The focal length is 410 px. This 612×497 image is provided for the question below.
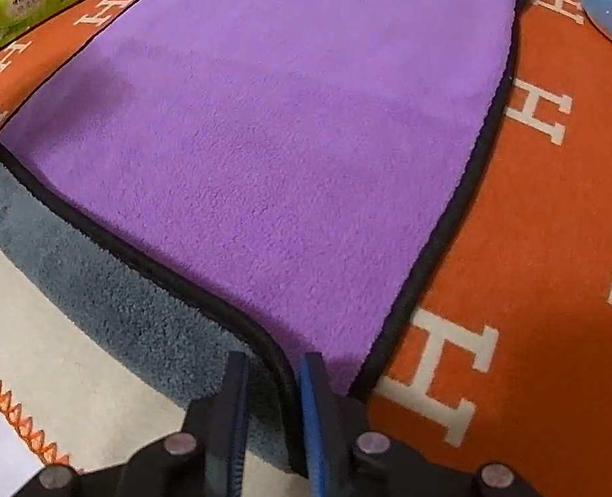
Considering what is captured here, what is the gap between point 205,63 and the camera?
0.719 ft

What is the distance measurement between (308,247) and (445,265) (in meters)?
0.054

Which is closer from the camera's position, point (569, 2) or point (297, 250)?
point (297, 250)

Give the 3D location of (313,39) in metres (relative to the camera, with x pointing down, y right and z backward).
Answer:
(-0.121, 0.006, -0.217)

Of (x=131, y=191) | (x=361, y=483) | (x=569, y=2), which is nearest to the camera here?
(x=361, y=483)

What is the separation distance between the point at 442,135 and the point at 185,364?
0.476 ft

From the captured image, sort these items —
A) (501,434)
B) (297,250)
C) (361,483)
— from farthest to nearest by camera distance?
(297,250), (501,434), (361,483)

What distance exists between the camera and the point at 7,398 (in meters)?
0.145

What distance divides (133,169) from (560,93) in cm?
23.7

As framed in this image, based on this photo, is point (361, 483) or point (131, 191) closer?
point (361, 483)

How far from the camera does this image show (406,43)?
20.8 cm

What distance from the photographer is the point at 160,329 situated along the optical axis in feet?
0.445

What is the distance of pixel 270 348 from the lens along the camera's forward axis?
0.410 feet

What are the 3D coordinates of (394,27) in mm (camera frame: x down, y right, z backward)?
(-131, 55, -215)

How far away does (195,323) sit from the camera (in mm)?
134

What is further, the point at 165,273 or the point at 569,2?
the point at 569,2

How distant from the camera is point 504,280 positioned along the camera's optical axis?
0.147m

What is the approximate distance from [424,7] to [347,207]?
161 mm

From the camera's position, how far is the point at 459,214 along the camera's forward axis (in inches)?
6.26

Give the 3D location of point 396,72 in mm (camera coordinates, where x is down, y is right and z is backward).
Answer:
(-92, 48, -198)

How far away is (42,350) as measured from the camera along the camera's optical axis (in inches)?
6.07

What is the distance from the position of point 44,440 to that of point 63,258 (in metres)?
0.081

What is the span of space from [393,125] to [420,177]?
0.031 m
